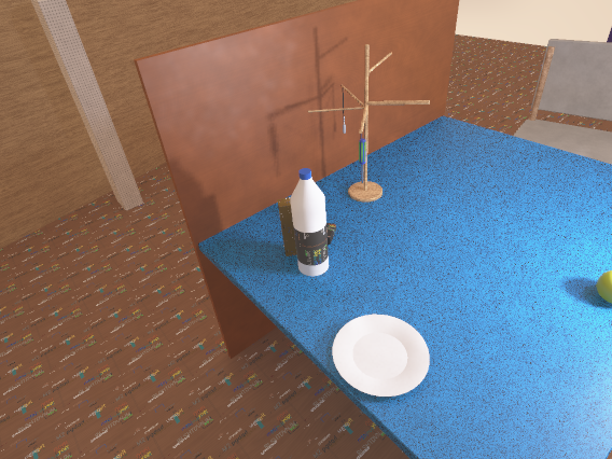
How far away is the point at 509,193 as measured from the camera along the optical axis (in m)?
1.371

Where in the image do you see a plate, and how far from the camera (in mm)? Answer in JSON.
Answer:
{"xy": [380, 355], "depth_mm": 920}

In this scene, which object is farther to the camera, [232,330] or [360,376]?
[232,330]

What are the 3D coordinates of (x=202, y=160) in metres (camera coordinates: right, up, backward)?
(-0.301, 0.201, -1.164)

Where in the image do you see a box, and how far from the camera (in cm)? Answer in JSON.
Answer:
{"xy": [287, 226], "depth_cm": 114.0}

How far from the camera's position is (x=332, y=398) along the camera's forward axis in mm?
1500

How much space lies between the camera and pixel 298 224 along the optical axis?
103.4cm

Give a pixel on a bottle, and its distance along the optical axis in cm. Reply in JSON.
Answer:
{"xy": [309, 225], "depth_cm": 102.5}

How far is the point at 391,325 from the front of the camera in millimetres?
971

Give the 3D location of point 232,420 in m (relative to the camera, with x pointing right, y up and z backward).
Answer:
(-0.264, -0.683, -1.460)

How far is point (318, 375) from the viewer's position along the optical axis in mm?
1575

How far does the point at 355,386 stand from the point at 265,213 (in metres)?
0.698

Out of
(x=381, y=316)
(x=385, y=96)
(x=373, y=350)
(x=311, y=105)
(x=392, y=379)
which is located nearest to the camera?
(x=392, y=379)

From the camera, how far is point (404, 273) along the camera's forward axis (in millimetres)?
1118

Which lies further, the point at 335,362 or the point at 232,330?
the point at 232,330

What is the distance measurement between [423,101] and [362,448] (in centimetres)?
111.0

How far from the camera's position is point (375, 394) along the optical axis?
83.5 centimetres

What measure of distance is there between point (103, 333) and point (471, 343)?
157.0 cm

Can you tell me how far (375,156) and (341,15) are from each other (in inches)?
22.10

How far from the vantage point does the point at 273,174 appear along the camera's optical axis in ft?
4.485
